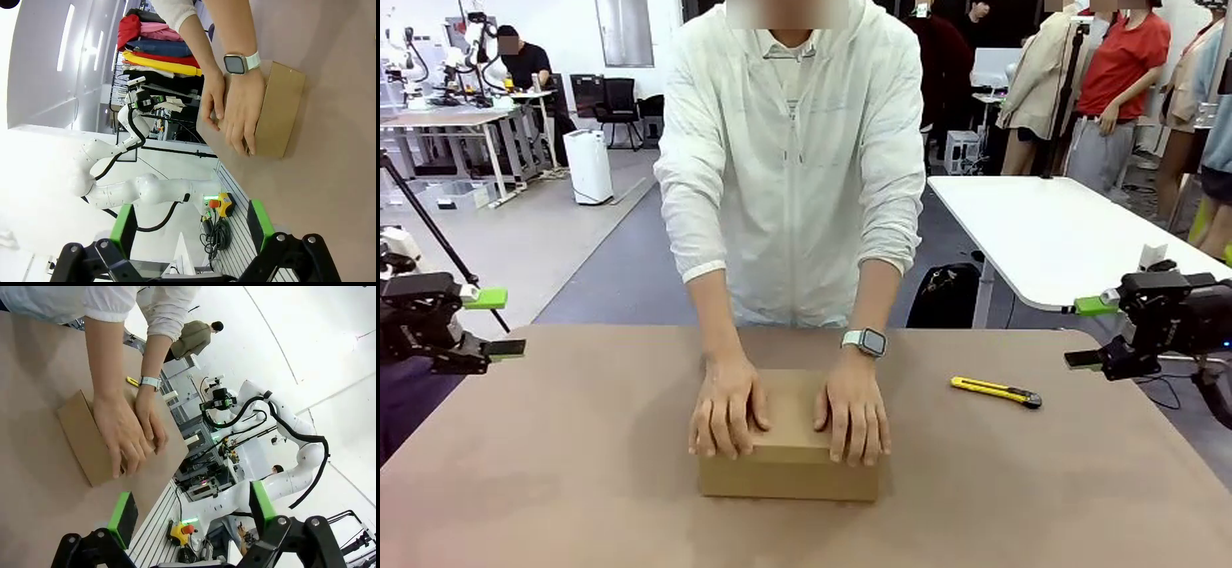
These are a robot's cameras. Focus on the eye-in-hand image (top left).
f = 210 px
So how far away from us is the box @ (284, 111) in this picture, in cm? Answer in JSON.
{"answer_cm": 37.5}

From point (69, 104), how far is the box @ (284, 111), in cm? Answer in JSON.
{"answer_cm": 424.1}

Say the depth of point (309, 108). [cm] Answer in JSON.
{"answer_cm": 34.8}

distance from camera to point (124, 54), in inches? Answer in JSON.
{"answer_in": 72.7}

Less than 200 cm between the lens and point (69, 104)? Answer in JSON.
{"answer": false}

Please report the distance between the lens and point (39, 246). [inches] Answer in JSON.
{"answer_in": 78.9}

